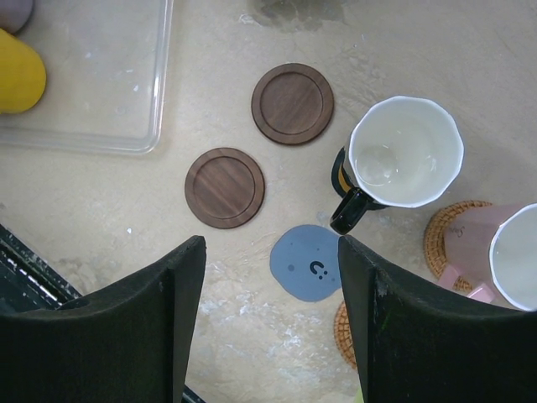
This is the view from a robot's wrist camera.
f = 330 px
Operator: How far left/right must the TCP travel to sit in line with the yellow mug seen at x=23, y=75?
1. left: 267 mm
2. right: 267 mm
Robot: 1
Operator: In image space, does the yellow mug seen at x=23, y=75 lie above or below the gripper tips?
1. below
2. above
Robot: 2
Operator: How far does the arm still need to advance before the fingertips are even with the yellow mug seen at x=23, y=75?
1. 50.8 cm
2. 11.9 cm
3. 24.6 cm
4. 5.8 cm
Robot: 3
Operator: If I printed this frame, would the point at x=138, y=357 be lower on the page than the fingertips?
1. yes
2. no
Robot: 1
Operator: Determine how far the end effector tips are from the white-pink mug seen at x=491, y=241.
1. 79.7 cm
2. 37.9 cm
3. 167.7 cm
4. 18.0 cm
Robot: 4
